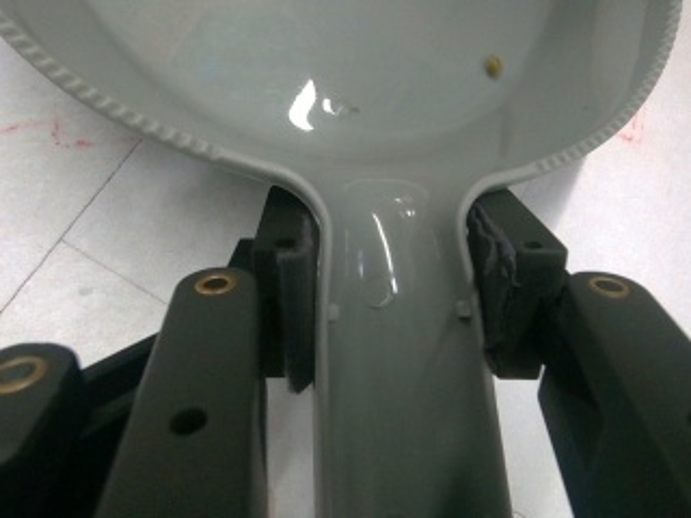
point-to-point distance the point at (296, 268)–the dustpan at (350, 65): 64 mm
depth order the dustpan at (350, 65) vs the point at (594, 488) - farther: the dustpan at (350, 65)
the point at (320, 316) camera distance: 84 mm
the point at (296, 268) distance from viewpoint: 78 mm
